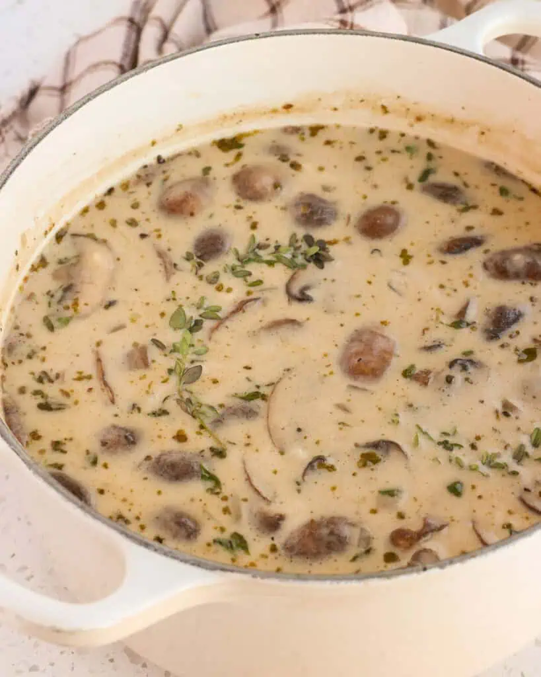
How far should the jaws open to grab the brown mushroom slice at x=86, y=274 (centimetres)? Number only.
2.4
